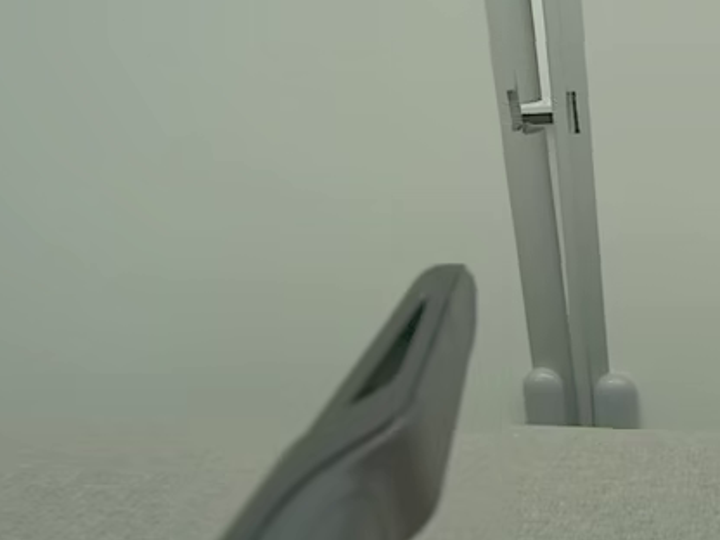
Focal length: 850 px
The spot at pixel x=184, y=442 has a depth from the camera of 545 millimeters.
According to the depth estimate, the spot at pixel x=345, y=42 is 757 millimeters from the camera.
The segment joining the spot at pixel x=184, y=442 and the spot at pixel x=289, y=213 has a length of 337 millimeters.
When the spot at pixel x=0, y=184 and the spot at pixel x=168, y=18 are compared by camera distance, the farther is the spot at pixel x=0, y=184.
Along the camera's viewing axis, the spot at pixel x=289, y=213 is 844 millimeters out.
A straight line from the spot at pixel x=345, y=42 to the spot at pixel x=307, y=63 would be 41 millimeters long.
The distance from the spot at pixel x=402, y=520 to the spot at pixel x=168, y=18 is 788 millimeters.
